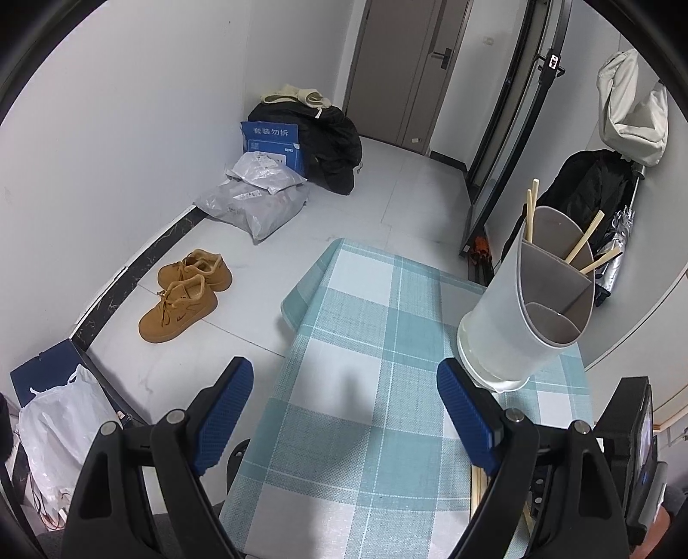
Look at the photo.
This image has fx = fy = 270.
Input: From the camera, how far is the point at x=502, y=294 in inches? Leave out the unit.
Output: 8.3
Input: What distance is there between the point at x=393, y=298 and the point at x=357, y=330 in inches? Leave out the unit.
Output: 2.8
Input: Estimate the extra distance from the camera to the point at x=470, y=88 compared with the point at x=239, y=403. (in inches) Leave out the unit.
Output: 56.6
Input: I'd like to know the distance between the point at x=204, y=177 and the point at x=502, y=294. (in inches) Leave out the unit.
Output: 43.7
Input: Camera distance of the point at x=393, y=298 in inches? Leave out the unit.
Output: 12.5
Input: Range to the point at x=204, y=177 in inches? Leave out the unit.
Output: 35.8
